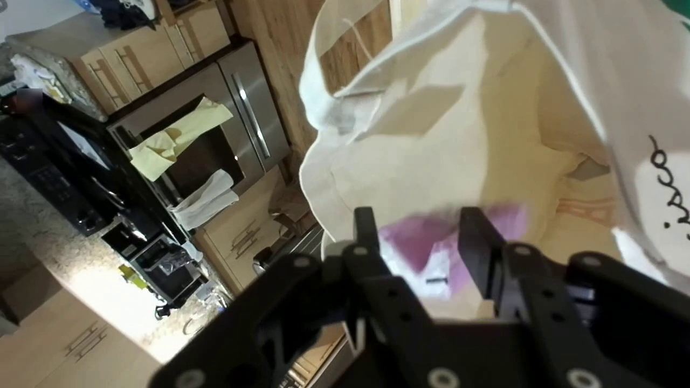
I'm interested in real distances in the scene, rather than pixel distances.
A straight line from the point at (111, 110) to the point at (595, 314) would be 2.04 m long.
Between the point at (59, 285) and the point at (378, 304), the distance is 3.74 m.
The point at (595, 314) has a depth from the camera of 0.12 m.
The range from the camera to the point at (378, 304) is 0.09 m.
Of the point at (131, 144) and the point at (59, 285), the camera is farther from the point at (59, 285).
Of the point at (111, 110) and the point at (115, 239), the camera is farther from the point at (115, 239).
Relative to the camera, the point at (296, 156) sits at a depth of 2.82 m.
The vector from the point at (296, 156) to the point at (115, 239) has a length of 1.31 m.
